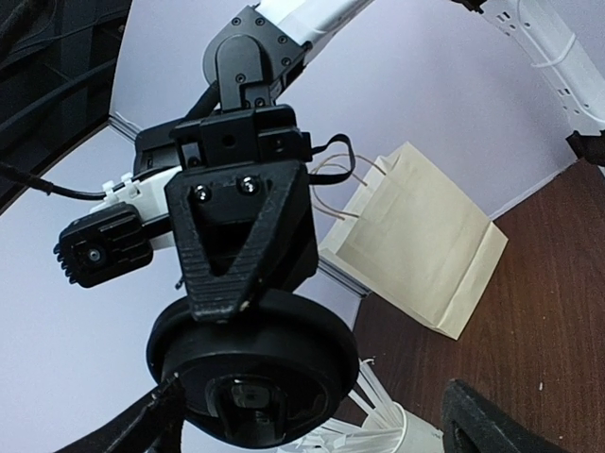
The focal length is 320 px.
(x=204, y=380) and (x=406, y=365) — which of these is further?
(x=406, y=365)

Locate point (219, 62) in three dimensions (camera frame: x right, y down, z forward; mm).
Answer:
(-60, -114, 182)

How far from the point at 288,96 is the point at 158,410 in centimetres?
63.5

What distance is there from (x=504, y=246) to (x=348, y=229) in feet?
0.988

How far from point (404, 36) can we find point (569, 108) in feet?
1.017

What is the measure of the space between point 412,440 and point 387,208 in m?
0.320

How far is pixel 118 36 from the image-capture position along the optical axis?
72.45 inches

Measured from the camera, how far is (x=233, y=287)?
0.313ft

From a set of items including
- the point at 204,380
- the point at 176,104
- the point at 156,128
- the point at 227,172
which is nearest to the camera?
the point at 204,380

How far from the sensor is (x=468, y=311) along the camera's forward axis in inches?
19.40

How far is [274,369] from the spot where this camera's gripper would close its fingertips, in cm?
1.7

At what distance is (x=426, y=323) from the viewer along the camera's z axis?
492 mm

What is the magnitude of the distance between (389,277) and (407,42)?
39.5 centimetres

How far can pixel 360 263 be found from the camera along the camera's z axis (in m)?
0.443

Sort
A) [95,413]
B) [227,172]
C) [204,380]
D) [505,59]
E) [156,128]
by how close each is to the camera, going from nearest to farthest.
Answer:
[204,380]
[227,172]
[156,128]
[505,59]
[95,413]

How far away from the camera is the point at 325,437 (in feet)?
0.890

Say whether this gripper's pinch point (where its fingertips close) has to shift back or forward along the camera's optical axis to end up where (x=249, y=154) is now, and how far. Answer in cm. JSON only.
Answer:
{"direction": "forward", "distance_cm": 5.6}

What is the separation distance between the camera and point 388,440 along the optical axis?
1.021 feet

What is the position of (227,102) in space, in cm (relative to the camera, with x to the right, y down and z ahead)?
(-5.4, -8.7, 18.9)

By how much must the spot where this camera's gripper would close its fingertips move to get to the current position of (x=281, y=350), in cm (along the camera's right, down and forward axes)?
(-1.0, -1.7, 0.2)

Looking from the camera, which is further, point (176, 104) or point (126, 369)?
point (176, 104)

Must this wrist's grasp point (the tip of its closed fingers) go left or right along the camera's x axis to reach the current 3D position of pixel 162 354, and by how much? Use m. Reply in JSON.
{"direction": "left", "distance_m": 0.057}

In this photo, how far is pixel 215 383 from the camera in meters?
0.100

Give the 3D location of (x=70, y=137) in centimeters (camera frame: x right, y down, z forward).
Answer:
(-197.4, -81.0, 201.4)

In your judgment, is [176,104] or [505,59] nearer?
[505,59]

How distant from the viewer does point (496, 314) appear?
0.442m

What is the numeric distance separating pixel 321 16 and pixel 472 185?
0.532 meters
